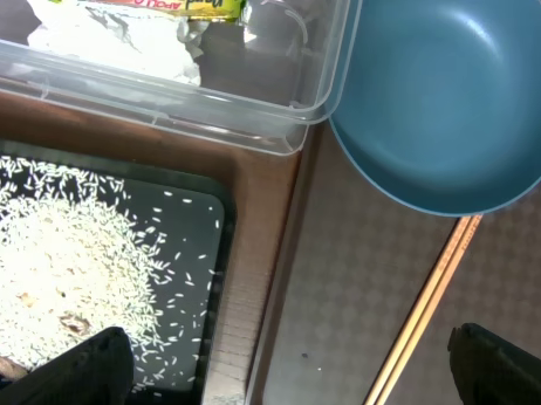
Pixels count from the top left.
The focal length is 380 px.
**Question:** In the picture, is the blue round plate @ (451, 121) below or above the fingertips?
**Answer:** Above.

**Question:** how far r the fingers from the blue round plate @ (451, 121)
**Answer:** 30.1 centimeters.

